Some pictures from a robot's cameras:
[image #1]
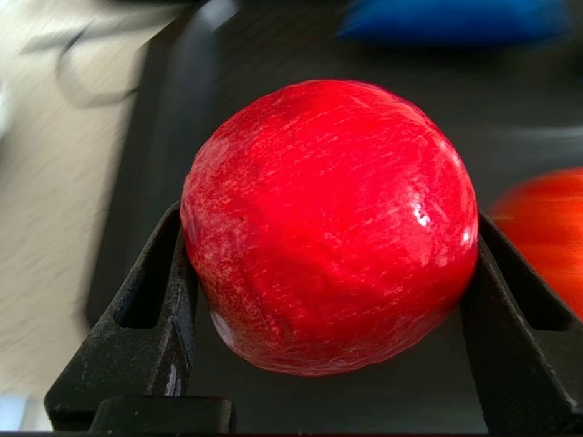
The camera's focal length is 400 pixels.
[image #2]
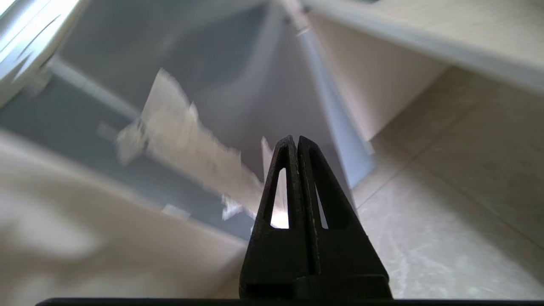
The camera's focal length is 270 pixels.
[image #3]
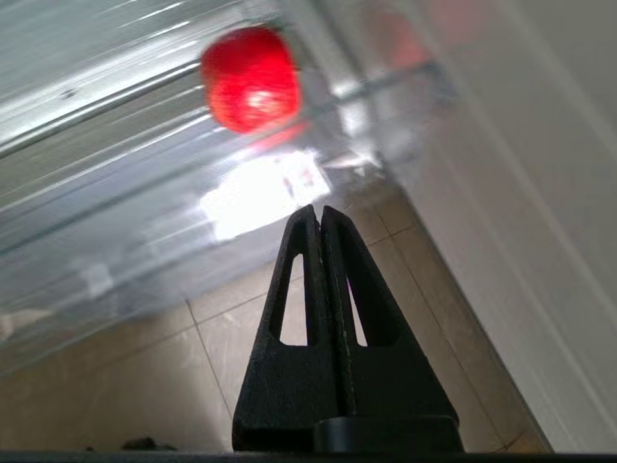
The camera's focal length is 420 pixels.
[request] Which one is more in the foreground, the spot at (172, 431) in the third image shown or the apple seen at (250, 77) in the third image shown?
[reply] The apple seen at (250, 77) in the third image shown.
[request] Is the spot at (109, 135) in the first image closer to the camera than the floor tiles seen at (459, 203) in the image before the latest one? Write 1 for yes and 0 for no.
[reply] 1
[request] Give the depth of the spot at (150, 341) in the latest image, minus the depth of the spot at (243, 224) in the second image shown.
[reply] 19.5 centimetres.
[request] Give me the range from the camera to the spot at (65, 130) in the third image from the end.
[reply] Approximately 29.7 centimetres.
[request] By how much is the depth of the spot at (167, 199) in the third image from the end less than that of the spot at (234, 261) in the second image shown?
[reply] 105.3 centimetres.
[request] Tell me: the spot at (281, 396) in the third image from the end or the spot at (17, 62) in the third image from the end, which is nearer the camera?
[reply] The spot at (281, 396) in the third image from the end.
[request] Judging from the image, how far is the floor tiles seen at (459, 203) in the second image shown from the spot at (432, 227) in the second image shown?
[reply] Approximately 13.6 centimetres.
